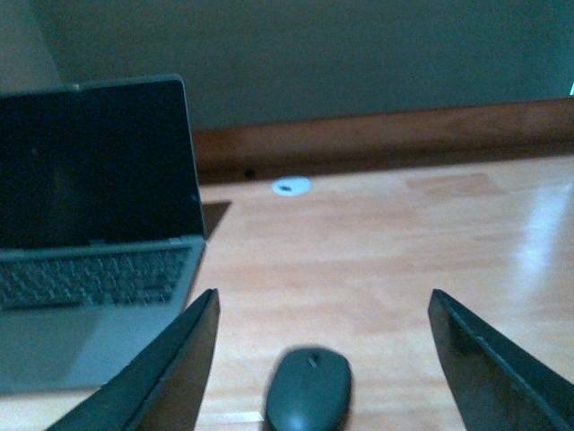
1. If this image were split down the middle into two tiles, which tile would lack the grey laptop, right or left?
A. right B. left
A
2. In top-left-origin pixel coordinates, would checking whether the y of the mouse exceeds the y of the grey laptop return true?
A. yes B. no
A
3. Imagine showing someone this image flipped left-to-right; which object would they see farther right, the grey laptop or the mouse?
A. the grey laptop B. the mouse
A
